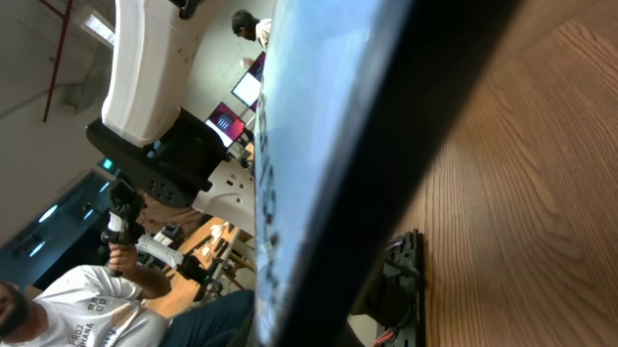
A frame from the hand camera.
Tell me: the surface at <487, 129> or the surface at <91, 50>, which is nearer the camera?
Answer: surface at <487, 129>
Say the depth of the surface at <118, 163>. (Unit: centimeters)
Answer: 32.9
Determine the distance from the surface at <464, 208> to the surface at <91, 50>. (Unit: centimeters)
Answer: 467.9
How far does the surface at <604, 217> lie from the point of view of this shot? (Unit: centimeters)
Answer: 36.7
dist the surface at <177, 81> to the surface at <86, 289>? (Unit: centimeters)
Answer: 135.1
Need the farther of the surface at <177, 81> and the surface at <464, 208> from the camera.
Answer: surface at <464, 208>
